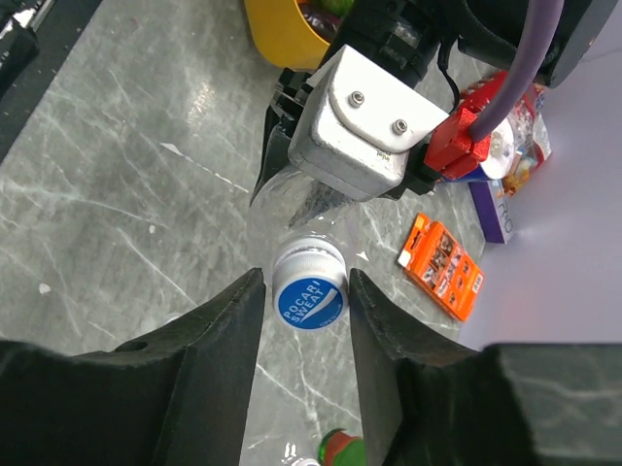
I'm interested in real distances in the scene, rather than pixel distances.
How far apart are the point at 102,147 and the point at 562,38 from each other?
372mm

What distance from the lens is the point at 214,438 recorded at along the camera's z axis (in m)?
0.081

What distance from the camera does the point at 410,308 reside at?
0.630 m

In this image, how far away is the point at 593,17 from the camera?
16.1cm

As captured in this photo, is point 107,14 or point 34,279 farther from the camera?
point 107,14

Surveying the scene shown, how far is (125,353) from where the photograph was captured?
68mm

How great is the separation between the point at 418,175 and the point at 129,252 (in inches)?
12.97

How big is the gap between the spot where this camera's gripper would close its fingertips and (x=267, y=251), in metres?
0.039

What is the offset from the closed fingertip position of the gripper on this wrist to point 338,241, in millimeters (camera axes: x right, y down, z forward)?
(14, -14, 22)

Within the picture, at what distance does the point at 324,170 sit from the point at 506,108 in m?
0.065

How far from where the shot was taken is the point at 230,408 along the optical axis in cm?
9.4

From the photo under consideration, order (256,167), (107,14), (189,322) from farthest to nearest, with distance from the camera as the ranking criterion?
1. (256,167)
2. (107,14)
3. (189,322)

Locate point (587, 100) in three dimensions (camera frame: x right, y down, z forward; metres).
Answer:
(0.516, -0.250, 0.724)

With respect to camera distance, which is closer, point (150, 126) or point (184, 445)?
point (184, 445)

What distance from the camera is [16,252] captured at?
1.083ft

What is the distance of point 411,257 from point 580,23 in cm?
46.6

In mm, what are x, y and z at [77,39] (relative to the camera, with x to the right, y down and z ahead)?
(-223, -178, 350)

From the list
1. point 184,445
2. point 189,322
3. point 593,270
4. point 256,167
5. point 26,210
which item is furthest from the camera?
point 593,270

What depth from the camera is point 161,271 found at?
0.401 meters

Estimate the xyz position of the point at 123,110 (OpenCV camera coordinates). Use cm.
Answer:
(-19.2, -11.9, 37.4)

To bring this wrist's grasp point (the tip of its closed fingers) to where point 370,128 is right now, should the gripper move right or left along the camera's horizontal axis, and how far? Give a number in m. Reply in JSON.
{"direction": "right", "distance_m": 0.024}

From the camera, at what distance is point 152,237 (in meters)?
0.395

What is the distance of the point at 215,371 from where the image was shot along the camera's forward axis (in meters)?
0.081

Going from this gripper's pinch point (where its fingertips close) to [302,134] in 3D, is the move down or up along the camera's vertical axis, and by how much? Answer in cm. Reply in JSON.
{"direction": "up", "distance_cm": 5.4}

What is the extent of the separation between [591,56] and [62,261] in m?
0.936

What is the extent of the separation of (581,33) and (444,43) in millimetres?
61

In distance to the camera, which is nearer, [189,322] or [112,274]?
[189,322]
